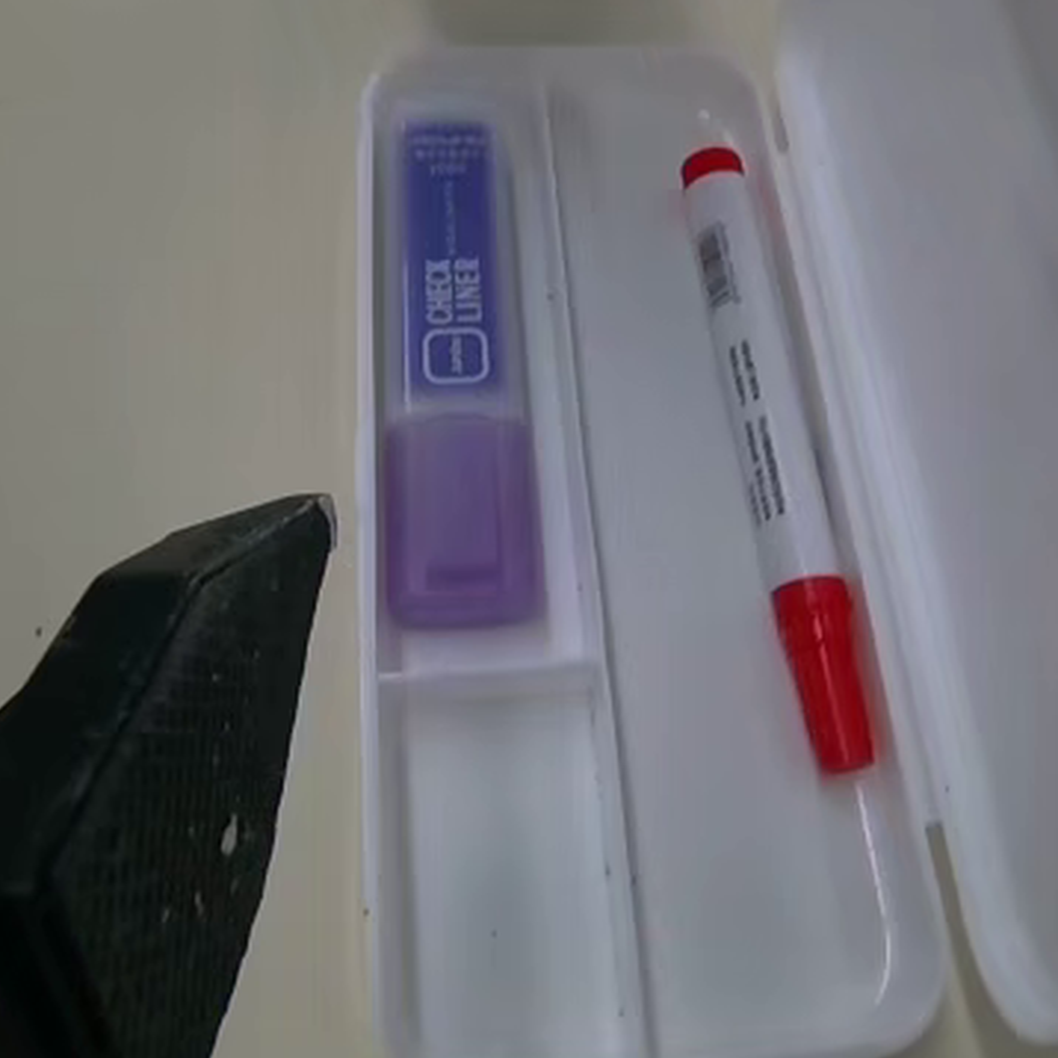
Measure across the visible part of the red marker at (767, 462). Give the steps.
True span ≈ 1.4 cm
Edges: (741, 469), (810, 452)
Apparent span = √((810 - 741)² + (469 - 452)²) = 71 px
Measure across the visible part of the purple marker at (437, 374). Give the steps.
True span ≈ 2.4 cm
Edges: (388, 377), (521, 371)
Apparent span = √((521 - 388)² + (377 - 371)²) = 133 px
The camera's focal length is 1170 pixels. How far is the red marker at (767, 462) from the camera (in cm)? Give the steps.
Distance from the camera = focal length · true span / apparent span = 1170 · 1.4 / 71 = 23.1 cm
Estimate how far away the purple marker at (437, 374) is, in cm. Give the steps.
Distance from the camera = focal length · true span / apparent span = 1170 · 2.4 / 133 = 21.1 cm
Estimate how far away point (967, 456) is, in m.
0.198
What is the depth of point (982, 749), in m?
0.191
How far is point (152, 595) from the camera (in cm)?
7.3
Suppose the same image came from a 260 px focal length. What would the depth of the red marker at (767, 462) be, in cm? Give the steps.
Distance from the camera = focal length · true span / apparent span = 260 · 1.4 / 71 = 5.1 cm
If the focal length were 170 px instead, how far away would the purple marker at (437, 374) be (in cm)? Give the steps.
Distance from the camera = focal length · true span / apparent span = 170 · 2.4 / 133 = 3.1 cm
